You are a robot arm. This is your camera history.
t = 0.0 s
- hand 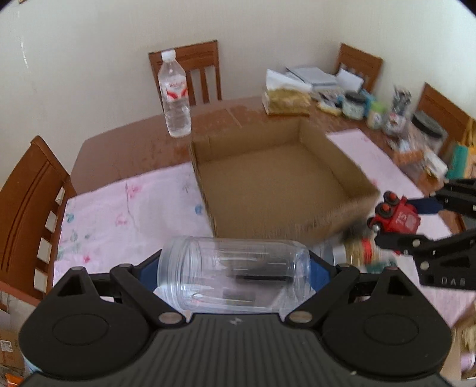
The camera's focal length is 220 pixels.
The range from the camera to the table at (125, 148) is 525mm.
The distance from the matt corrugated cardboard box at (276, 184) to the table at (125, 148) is 405mm.
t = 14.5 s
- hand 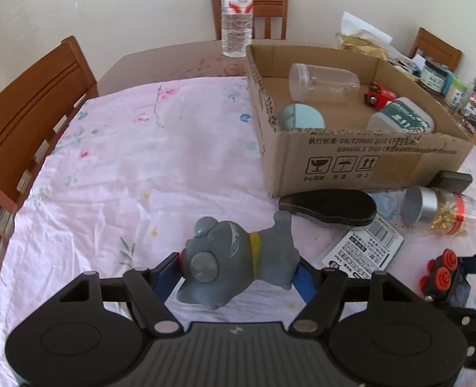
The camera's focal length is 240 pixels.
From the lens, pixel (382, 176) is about 198mm away.
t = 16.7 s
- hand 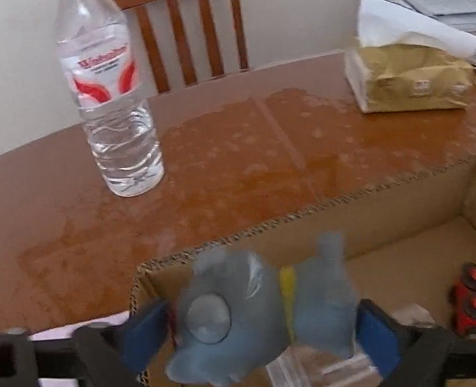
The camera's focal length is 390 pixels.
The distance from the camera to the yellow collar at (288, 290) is 131mm.
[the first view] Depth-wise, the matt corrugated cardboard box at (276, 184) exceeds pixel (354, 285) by 311mm.
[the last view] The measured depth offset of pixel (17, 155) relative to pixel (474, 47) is 138mm.
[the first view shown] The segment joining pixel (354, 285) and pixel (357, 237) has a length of 237mm.
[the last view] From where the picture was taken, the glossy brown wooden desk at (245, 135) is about 405mm away.
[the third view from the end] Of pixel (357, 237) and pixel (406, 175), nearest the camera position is pixel (357, 237).
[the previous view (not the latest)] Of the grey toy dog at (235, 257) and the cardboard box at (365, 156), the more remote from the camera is the cardboard box.
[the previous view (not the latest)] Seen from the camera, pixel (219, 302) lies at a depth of 124mm.
